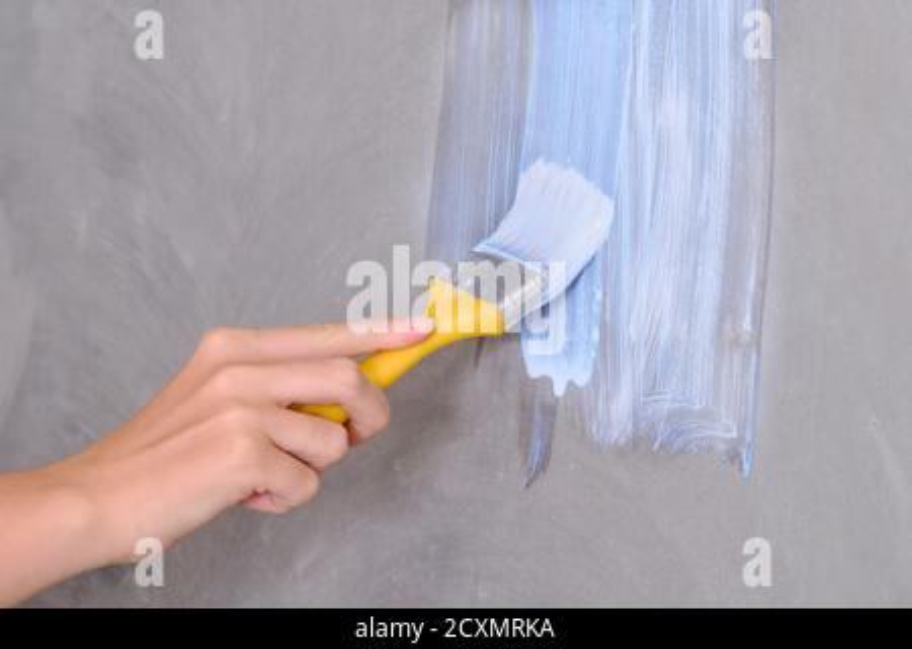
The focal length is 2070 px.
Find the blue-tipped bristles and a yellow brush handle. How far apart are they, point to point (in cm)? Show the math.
Blue-tipped bristles: at (552, 226), depth: about 74.3 cm
Yellow brush handle: at (448, 331), depth: about 72.2 cm
Gap in the image plane: about 5.3 cm
Depth gap = 74.3 - 72.2 = 2.1 cm
Straight-line distance = sqrt(gap in the image plane^2 + depth gap^2) = sqrt(5.3^2 + 2.1^2) = 5.7 cm
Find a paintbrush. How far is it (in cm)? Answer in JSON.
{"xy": [507, 270], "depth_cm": 74.0}
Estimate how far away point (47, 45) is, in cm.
84.0
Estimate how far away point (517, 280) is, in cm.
73.4
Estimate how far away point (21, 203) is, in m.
0.847
